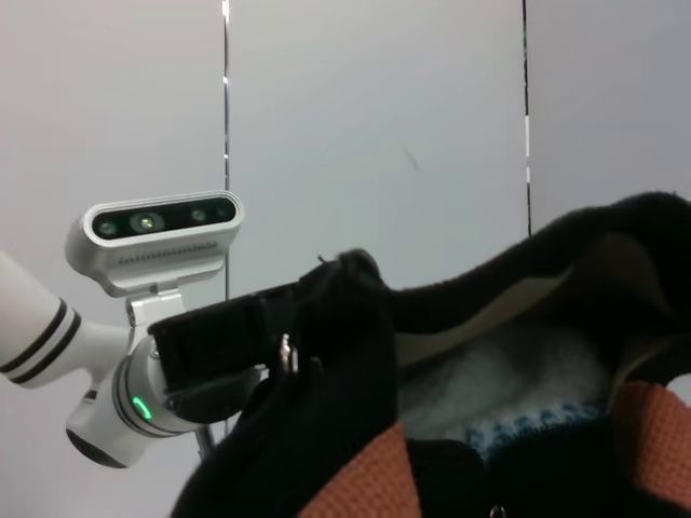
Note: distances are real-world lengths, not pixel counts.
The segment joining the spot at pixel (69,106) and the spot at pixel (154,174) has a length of 11.5 centimetres.
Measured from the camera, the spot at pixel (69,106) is 72.7 centimetres away.
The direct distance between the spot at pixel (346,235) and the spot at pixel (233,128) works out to 18.3 centimetres.
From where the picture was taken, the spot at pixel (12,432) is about 69.9 centimetres away.
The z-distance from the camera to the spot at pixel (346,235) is 79.8 centimetres.
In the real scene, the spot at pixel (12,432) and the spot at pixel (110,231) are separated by 45.6 centimetres, point to point.
